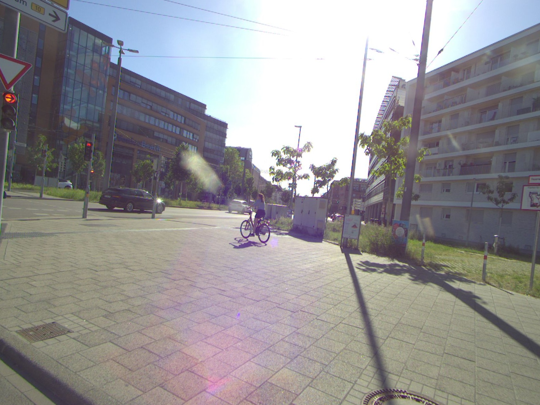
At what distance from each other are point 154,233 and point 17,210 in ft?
24.9

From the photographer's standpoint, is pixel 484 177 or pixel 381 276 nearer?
pixel 381 276

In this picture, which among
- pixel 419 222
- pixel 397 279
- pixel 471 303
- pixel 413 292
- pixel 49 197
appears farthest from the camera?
pixel 419 222

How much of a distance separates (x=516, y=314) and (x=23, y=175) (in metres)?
65.3

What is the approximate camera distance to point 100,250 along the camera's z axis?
7.39 metres

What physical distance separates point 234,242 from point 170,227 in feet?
12.6

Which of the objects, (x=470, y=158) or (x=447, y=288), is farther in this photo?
(x=470, y=158)

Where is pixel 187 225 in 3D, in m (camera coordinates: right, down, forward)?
(-3.88, 1.04, 15.72)

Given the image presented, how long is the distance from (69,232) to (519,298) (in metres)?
11.1

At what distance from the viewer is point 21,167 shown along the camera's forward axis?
2334 inches

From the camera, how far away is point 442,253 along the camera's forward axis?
15.2 metres

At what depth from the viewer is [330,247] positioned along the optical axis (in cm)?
1237

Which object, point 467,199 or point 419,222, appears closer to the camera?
point 467,199

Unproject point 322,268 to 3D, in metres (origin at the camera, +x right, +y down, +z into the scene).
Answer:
(1.25, 1.49, 7.80)

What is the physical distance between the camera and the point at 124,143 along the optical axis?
245 feet

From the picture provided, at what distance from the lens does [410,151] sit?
11911 mm

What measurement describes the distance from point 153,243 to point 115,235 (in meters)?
1.73

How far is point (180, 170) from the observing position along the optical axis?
3573 cm

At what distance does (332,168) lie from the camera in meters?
32.2

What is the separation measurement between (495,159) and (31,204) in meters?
40.5

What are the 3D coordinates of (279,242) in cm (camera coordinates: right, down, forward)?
(36, 144, 1249)

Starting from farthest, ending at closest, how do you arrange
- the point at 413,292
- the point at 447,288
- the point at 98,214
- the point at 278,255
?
the point at 98,214
the point at 278,255
the point at 447,288
the point at 413,292

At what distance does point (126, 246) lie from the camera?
26.9 ft
